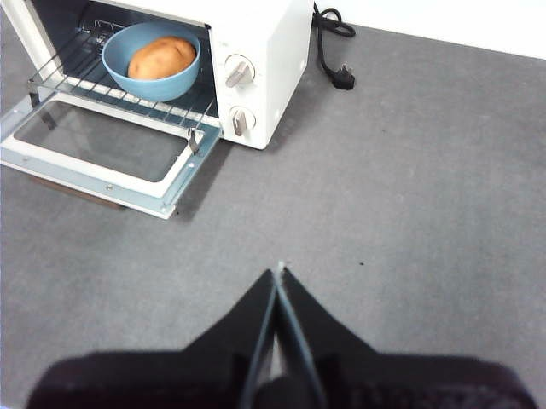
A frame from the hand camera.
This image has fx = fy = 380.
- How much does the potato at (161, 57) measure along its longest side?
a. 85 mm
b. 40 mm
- a. 85 mm
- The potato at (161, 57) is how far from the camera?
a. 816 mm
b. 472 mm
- b. 472 mm
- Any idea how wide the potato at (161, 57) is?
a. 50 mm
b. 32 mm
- a. 50 mm
